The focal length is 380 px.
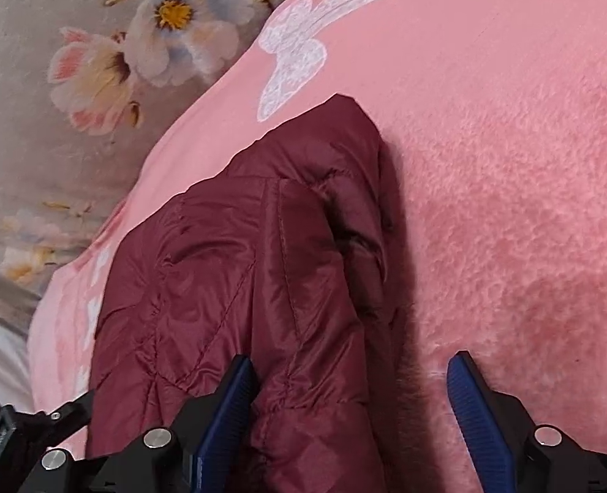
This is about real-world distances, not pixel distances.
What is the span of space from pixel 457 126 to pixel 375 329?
106mm

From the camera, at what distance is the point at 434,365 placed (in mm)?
114

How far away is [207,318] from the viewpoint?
137 millimetres

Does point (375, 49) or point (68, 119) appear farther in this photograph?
point (68, 119)

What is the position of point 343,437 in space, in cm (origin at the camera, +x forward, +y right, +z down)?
(9.0, 1.0, 5.0)

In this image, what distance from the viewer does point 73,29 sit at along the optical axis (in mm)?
436

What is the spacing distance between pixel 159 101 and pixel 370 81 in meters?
0.48

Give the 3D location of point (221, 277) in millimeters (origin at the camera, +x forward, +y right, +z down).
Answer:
(143, -32, 12)

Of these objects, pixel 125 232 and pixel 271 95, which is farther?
pixel 125 232

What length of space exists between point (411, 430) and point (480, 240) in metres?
0.07

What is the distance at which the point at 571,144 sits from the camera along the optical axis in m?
0.11

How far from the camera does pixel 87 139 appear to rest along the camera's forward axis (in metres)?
0.59

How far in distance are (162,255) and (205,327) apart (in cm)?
5.8

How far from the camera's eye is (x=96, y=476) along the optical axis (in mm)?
67

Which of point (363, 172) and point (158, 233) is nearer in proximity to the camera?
point (363, 172)

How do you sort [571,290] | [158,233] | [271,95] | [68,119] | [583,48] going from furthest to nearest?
[68,119], [271,95], [158,233], [583,48], [571,290]

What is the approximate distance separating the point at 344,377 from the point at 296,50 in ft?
1.31

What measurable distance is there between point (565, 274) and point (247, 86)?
46.5 cm

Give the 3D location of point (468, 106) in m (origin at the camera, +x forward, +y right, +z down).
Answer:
(0.163, 0.078, -0.069)

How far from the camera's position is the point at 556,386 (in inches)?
3.15

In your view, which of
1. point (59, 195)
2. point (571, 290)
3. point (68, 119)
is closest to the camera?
point (571, 290)

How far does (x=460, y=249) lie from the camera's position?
0.423ft

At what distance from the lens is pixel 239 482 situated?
3.70 inches
